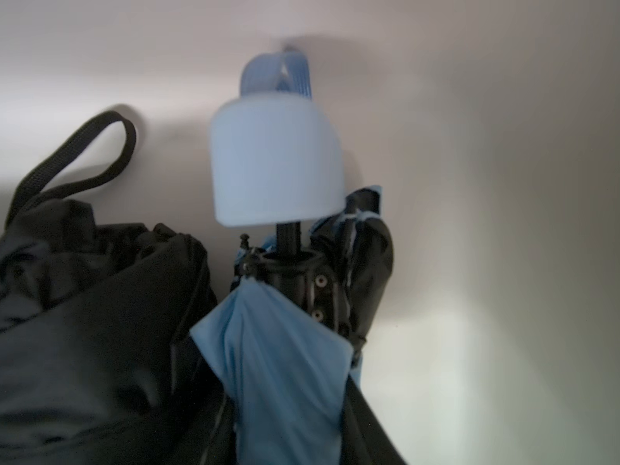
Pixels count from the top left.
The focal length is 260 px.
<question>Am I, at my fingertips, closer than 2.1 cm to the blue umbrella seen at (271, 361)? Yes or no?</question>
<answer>No.</answer>
